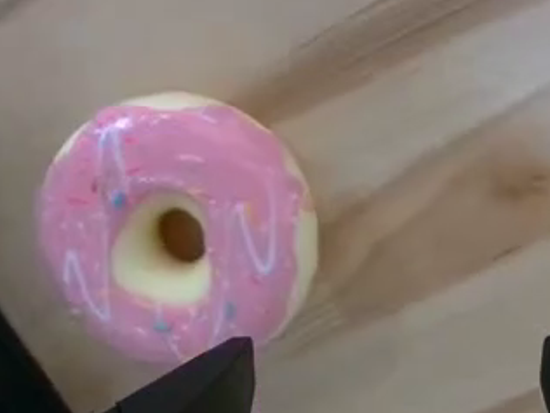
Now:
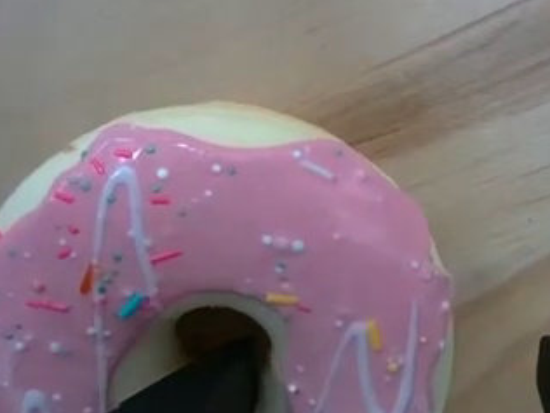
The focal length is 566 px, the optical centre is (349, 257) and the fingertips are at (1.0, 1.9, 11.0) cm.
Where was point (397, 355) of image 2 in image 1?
[265, 226]
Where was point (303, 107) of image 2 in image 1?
[236, 88]
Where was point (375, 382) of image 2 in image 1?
[255, 244]
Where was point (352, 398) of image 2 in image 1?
[243, 255]
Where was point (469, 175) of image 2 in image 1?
[337, 126]
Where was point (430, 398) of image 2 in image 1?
[292, 256]
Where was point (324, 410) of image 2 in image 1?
[228, 264]
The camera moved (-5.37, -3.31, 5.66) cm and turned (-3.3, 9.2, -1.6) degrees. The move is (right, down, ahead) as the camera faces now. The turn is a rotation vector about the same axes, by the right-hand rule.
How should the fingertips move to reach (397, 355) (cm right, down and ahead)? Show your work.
In image 1: (265, 226)
Lens distortion: small
With the camera's turn undone = (265, 226) rotated by (3.3, -9.2, 1.6) degrees = (170, 188)
Disparity in x = 170 − 397 = -227 px
Pixels from centre = 170 − 349 = -179 px
Depth = (focal length × move right − pixels from centre × move ahead) / disparity = (566 × (-5.37) − (-179) × 5.66) / (-227) = (-3039.42 − (-1013.14)) / (-227) = -2026.28 / (-227) = 8.9 cm
Right of the camera = (x − centre x) × depth / focal length = (397 − 349) × 8.9 / 566 = 0.8 cm
Down from the camera = (y − centre y) × depth / focal length = (355 − 257) × 8.9 / 566 = 1.5 cm
From the fingertips = (right, down, depth) − fingertips = (0.8, 1.5, 8.9) − (1.0, 1.9, 11.0) = (-0.2, -0.4, -2.1) cm
If I closed now, would that point be between the fingertips? maybe
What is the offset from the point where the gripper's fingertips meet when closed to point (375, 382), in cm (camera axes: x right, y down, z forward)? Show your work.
In image 1: (255, 244)
Lens distortion: small
With the camera's turn undone = (255, 244) rotated by (3.3, -9.2, 1.6) degrees = (159, 206)
Disparity in x = 159 − 375 = -216 px
Pixels from centre = 159 − 349 = -190 px
Depth = (focal length × move right − pixels from centre × move ahead) / disparity = (566 × (-5.37) − (-190) × 5.66) / (-216) = (-3039.42 − (-1075.4)) / (-216) = -1964.02 / (-216) = 9.1 cm
Right of the camera = (x − centre x) × depth / focal length = (375 − 349) × 9.1 / 566 = 0.4 cm
Down from the camera = (y − centre y) × depth / focal length = (382 − 257) × 9.1 / 566 = 2.0 cm
From the fingertips = (right, down, depth) − fingertips = (0.4, 2.0, 9.1) − (1.0, 1.9, 11.0) = (-0.6, 0.1, -1.9) cm
If I closed now, would that point be between the fingertips? yes
